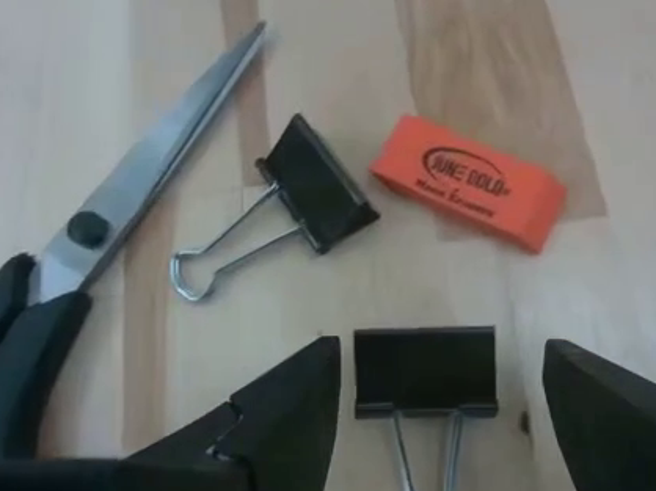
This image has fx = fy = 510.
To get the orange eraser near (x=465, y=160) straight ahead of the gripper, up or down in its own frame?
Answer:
It's up.
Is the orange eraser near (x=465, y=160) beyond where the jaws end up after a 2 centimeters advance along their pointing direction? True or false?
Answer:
True.
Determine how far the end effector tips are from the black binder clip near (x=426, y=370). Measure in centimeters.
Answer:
1 centimeter.
